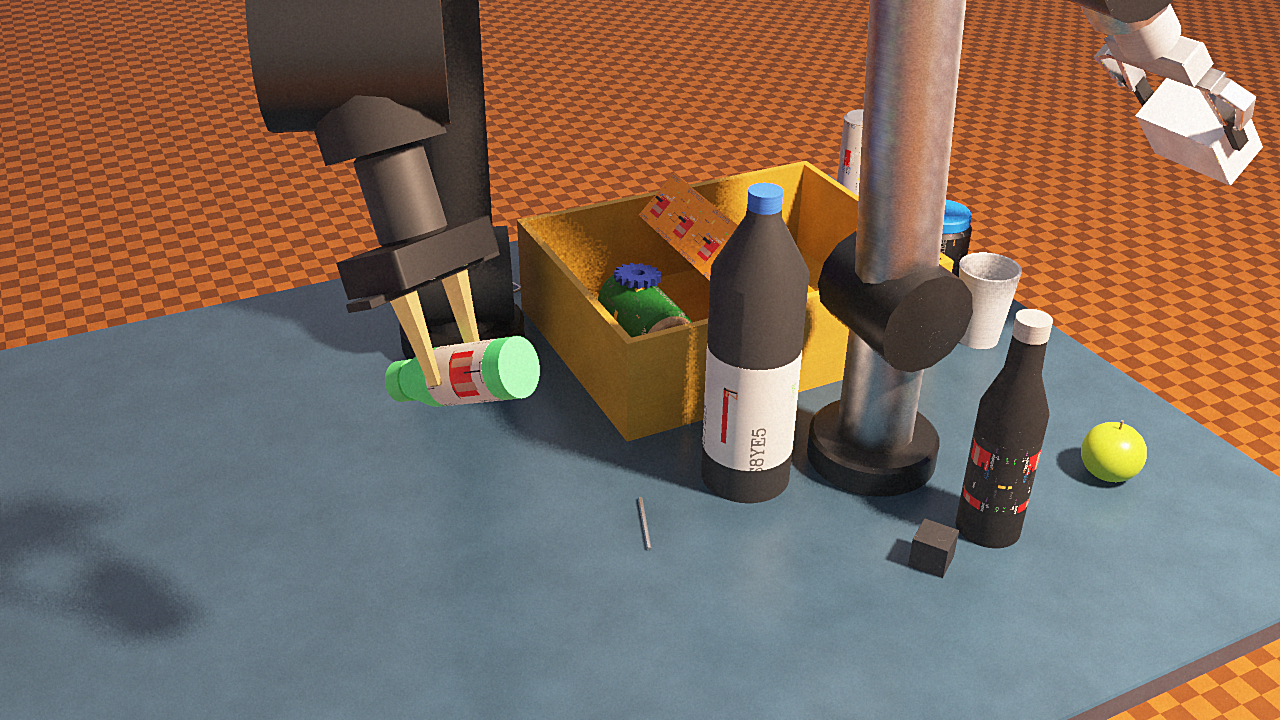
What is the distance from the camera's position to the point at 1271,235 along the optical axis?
3.113 meters

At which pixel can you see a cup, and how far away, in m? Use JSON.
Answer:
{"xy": [988, 295], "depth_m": 1.338}

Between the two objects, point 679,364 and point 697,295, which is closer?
point 679,364

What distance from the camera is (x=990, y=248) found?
303.9 cm

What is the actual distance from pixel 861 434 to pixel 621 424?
0.812 feet

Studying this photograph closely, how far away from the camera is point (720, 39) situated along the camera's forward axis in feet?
14.472

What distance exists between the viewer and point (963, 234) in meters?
1.423

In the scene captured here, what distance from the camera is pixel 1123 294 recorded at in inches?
112.11

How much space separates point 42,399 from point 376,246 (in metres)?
1.767

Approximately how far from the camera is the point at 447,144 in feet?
3.828

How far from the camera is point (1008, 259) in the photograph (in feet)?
4.494

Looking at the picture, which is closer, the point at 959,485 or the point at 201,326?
the point at 959,485

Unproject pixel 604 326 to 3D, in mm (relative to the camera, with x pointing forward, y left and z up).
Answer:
(1211, 36, 34)

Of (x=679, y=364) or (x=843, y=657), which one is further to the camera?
(x=679, y=364)

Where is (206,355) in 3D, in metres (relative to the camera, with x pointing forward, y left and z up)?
(1.362, 0.497, 0.005)

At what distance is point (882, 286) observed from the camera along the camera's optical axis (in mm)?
1058

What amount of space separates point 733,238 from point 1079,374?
1.738ft

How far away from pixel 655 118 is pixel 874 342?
2794mm
